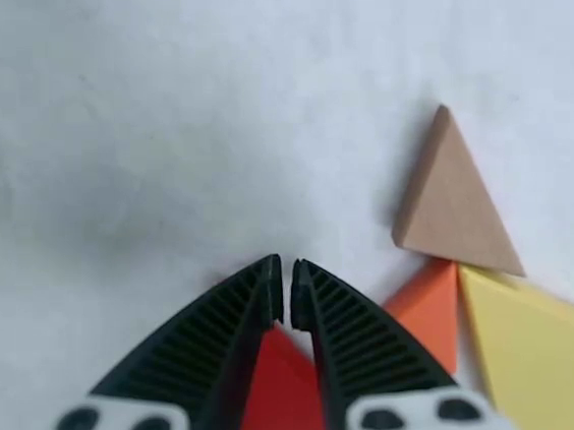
For the spot at (450, 386) versus the tan triangle @ (451, 199), closer to the camera is the spot at (450, 386).
The camera sees the spot at (212, 348) at a depth of 9cm.
The spot at (29, 363) has a depth from the camera of 15cm.
Judging by eye, the spot at (416, 62) is 10cm from the camera.
The front-to-back separation from the spot at (164, 94) back to the spot at (267, 421) is 4cm.
From the viewpoint of this photo, the spot at (94, 402) is 8cm away.
